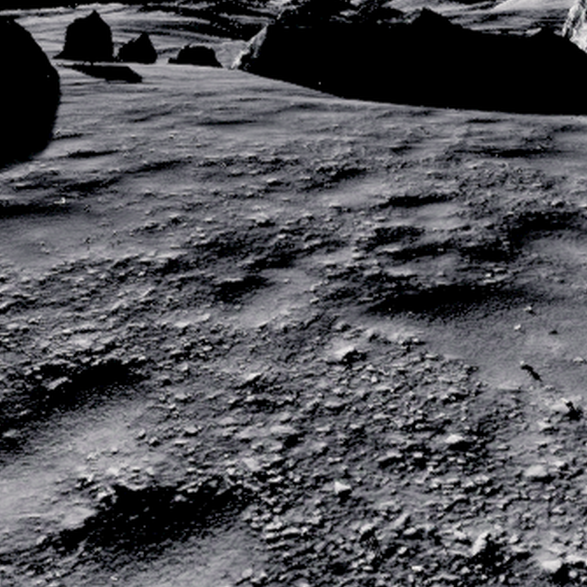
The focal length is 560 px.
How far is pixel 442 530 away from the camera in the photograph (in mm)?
2183

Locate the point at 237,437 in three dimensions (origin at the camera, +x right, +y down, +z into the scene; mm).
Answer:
(-273, 689, 2641)

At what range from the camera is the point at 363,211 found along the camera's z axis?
5303 millimetres

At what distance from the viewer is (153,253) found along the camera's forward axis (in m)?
4.53

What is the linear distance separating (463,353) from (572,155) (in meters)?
4.87

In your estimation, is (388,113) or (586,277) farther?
(388,113)

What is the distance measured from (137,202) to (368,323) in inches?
120

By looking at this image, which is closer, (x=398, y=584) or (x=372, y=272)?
(x=398, y=584)

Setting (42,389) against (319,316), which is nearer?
(42,389)

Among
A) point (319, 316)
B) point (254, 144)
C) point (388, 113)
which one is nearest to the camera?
point (319, 316)

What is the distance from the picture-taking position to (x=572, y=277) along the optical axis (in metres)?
4.07

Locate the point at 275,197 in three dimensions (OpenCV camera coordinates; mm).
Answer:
(-188, -953, 5642)

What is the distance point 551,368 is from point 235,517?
1.93 meters

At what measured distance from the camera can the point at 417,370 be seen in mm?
3105

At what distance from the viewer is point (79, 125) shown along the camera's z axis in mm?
8429

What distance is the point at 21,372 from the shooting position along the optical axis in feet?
10.2

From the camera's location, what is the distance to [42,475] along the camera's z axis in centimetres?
242

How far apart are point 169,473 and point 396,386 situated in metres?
1.26

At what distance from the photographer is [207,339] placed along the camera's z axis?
340 centimetres

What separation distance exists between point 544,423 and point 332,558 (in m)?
1.30

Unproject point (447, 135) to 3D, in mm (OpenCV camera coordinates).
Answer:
(2108, -2162, 7938)

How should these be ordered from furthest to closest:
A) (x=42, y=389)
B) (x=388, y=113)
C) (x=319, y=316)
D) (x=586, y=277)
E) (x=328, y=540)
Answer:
(x=388, y=113)
(x=586, y=277)
(x=319, y=316)
(x=42, y=389)
(x=328, y=540)

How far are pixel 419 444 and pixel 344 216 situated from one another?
295cm
